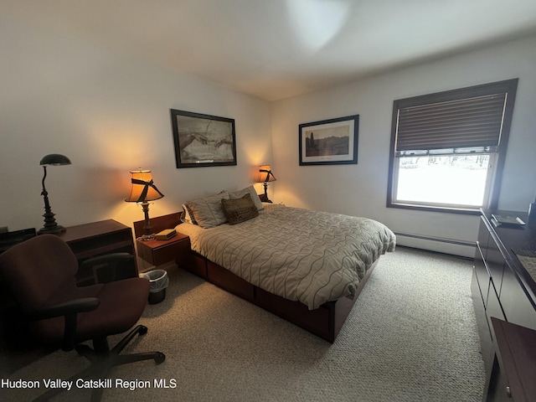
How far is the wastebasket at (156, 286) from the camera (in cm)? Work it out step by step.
Endpoints: (150, 270), (160, 302)
Actual span ≈ 34.1 cm
Apparent span = sqrt((160 - 150)^2 + (302 - 270)^2) = 34 px
Focal length ≈ 210 px
Depth = focal length * actual span / apparent span = 210 * 34.1 / 34 = 210.6 cm
